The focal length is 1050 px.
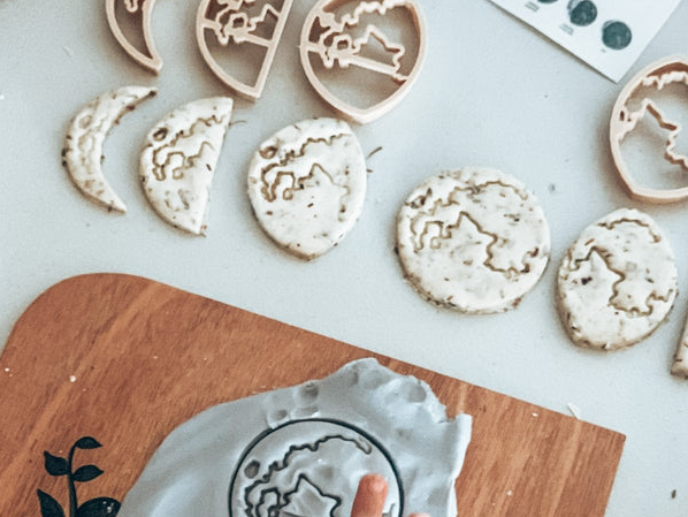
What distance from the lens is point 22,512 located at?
2.17 feet

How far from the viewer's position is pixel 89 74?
782 millimetres

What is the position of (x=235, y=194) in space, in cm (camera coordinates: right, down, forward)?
(-8, -5, 75)

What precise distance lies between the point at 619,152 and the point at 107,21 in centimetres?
39

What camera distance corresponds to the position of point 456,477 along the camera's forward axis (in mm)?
657

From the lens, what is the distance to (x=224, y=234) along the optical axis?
2.44ft

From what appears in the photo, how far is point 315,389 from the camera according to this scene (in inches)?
26.6

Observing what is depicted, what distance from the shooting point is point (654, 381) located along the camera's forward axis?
706mm

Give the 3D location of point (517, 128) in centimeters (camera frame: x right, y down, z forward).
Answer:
(13, -9, 77)

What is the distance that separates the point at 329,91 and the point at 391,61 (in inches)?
2.1

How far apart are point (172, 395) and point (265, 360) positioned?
0.21ft

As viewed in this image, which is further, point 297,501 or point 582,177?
point 582,177

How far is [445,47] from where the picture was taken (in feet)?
2.60

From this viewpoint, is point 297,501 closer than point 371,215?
Yes

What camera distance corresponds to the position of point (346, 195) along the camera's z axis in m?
0.74

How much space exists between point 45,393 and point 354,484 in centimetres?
21

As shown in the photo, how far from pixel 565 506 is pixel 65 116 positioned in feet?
1.45

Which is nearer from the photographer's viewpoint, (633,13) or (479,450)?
(479,450)

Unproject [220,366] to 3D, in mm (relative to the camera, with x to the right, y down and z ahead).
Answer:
(-81, 71, 691)

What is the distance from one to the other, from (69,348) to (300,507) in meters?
0.19

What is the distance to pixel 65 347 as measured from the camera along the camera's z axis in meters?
0.70
